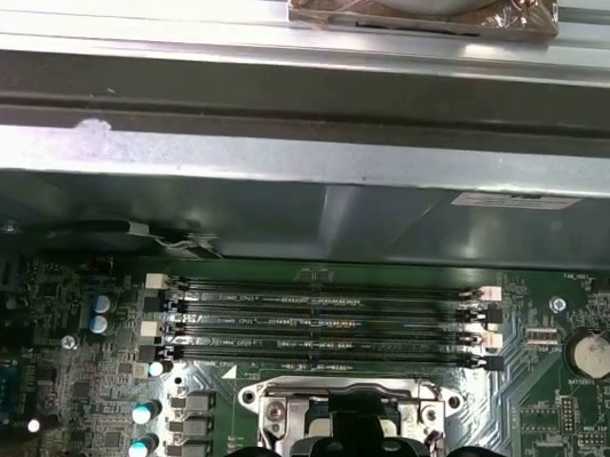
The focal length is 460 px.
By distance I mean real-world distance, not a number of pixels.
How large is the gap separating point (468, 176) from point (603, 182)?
23 mm

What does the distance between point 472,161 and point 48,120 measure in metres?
0.066

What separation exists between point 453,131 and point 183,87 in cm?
4.3

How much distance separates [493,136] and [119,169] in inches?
2.31

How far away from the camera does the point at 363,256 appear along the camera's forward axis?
20.1 cm

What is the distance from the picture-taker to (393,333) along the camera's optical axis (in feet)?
0.692

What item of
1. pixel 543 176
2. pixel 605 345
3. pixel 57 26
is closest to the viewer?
pixel 543 176

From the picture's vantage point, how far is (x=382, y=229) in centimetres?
15.1

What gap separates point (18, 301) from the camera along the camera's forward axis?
211 millimetres

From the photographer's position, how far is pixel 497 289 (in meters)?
0.199

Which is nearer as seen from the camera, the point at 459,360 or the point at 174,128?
the point at 174,128

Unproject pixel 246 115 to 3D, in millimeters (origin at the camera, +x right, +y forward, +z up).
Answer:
(-9, 71, 17)

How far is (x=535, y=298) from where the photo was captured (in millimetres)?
216

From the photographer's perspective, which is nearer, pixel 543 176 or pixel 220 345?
pixel 543 176

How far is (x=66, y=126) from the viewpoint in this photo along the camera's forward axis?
2.81 inches

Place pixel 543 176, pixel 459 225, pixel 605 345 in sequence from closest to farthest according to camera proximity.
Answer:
pixel 543 176
pixel 459 225
pixel 605 345

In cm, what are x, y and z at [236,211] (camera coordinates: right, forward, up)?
(-2.2, 15.1, 0.5)

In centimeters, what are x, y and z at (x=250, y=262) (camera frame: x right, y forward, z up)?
(-2.6, 21.8, -1.6)

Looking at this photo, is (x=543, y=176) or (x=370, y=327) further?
(x=370, y=327)

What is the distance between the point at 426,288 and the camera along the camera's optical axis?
21.5 cm

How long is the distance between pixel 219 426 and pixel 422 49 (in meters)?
0.230

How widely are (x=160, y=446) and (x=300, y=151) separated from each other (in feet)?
0.598

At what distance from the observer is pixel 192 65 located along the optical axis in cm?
7.2
